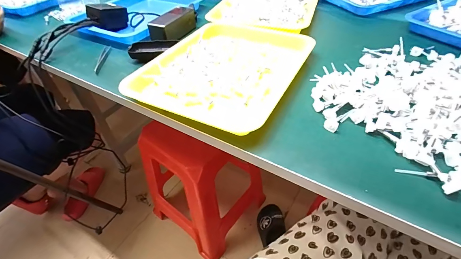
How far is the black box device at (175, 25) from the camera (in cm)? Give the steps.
Edge pixels: (149, 36), (195, 13)
Real size ≈ 12.4 cm
Size in the image = √((195 - 149)² + (36 - 13)²) = 51 px
Focal length ≈ 250 px
Distance from the camera = focal length · real size / size in the image = 250 · 12.4 / 51 = 60.8 cm
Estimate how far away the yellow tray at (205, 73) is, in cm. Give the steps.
Edge pixels: (120, 82), (291, 81)
Real size ≈ 32.6 cm
Size in the image = √((291 - 120)² + (82 - 81)²) = 171 px
Distance from the camera = focal length · real size / size in the image = 250 · 32.6 / 171 = 47.7 cm
